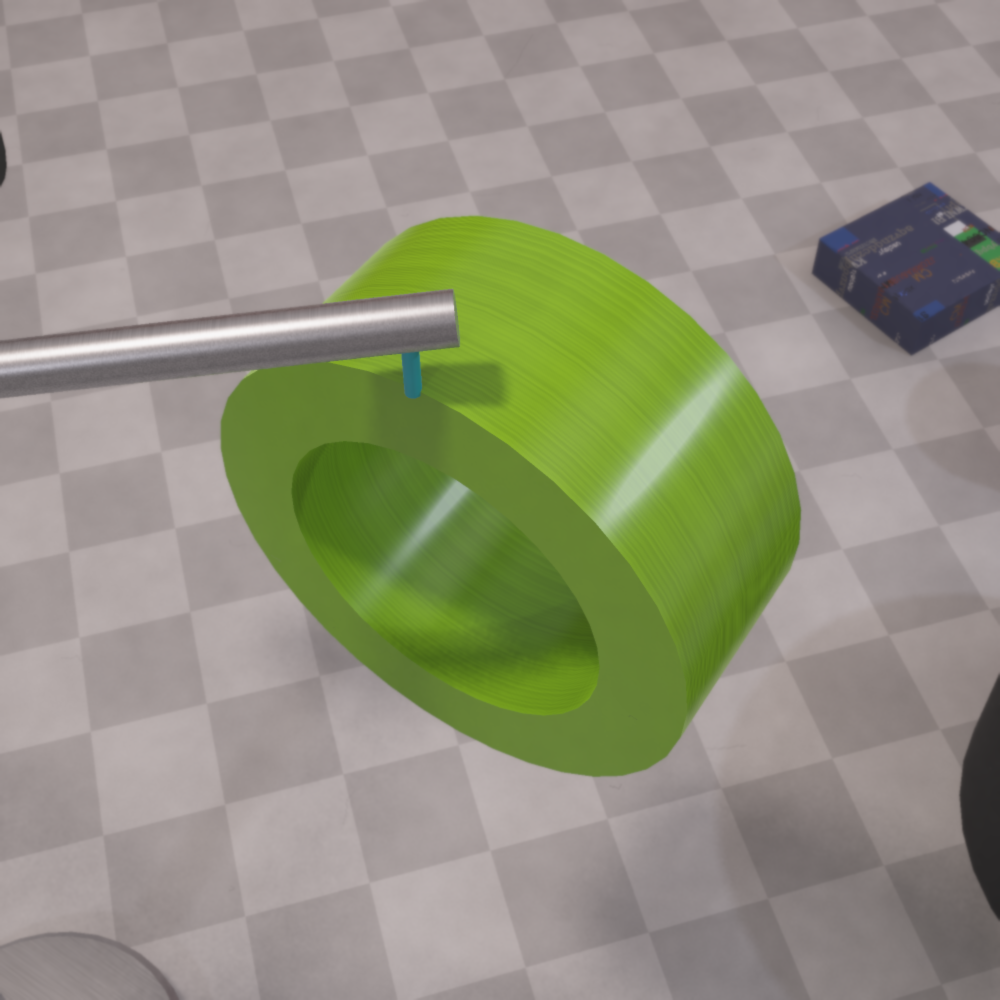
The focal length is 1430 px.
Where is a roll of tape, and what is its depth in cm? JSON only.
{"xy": [562, 457], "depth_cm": 24.5}
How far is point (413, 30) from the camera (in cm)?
95.9
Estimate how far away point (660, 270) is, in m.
0.81
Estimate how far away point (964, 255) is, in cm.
77.6
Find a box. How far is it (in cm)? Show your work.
Pixel: (914, 267)
Opposite edges: (850, 305), (990, 226)
Size in the image = √((990 − 850)² + (305 − 226)²) = 161 px
True size ≈ 9.0 cm
Distance from the camera = focal length × true size / size in the image = 1430 × 9.0 / 161 = 79.9 cm
